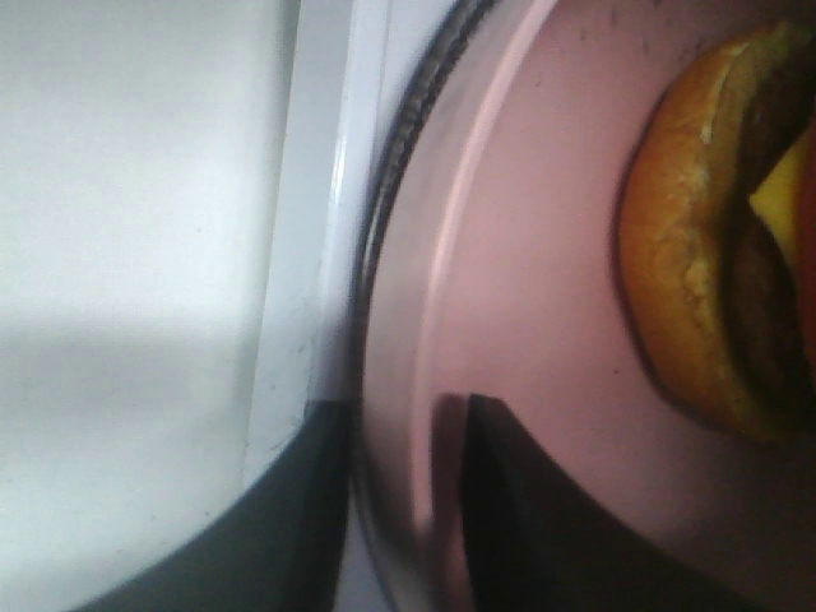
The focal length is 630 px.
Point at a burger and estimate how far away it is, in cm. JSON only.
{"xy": [718, 217], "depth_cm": 13.9}
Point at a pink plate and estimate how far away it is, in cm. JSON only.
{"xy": [497, 302], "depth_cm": 14.1}
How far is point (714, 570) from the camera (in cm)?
18.2
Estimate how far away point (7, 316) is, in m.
0.138
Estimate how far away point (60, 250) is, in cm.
14.3
